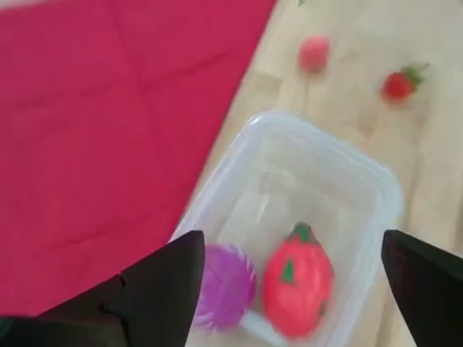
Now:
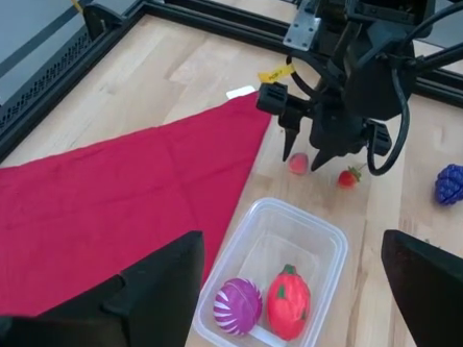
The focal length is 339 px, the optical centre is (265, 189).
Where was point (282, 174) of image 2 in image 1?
[298, 72]
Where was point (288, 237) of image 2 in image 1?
[302, 174]
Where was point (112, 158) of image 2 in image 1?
[26, 35]
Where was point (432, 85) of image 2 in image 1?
out of view
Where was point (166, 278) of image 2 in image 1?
on the gripper
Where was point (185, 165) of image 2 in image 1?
[145, 51]
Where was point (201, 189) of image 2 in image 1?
[170, 91]
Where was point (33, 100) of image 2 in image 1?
out of view
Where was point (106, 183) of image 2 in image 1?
[17, 76]
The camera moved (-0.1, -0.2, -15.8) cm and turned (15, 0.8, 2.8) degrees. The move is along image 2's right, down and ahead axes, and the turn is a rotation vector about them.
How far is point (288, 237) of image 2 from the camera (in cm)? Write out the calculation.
In image 1: (302, 174)
Lens distortion: small
Corrected for the turn = (302, 174) rotated by (-15, -0.8, -2.8) degrees = (299, 262)
Disparity in y = 262 - 237 = 25 px
Pixels from centre = 262 - 189 = 73 px
Depth = (focal length * move down - pixels from centre * move ahead) / disparity = (339 * (-0.2) - 73 * (-15.8)) / 25 = (-67.8 - (-1153.4)) / 25 = 1085.6 / 25 = 43.4 cm
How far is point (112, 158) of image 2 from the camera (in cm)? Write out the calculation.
In image 1: (26, 35)
Lens distortion: small
Corrected for the turn = (26, 35) rotated by (-15, -0.8, -2.8) degrees = (32, 143)
Disparity in x = 32 - 112 = -80 px
Pixels from centre = 32 - 265 = -233 px
Depth = (focal length * move right - pixels from centre * move ahead) / disparity = (339 * (-0.1) - (-233) * (-15.8)) / (-80) = (-33.9 - 3681.4) / (-80) = -3715.3 / (-80) = 46.4 cm
